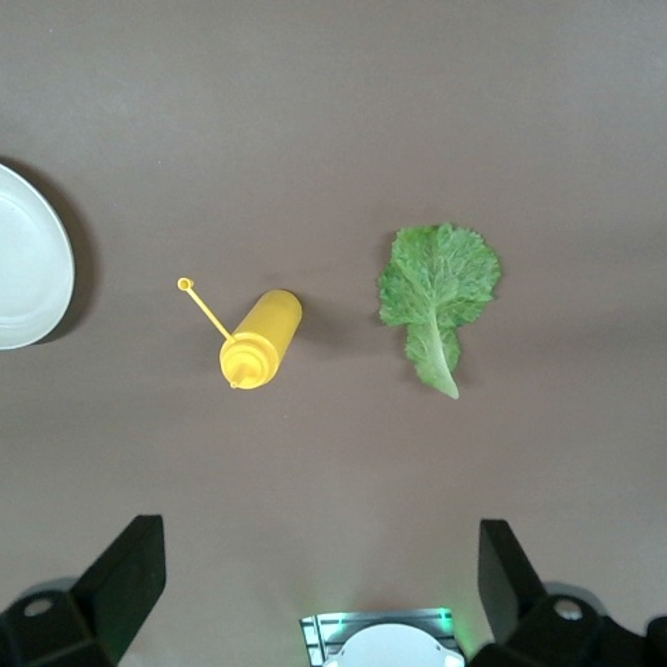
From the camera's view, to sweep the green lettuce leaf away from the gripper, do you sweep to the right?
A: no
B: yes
B: yes
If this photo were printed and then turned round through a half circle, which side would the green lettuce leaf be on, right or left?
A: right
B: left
B: left
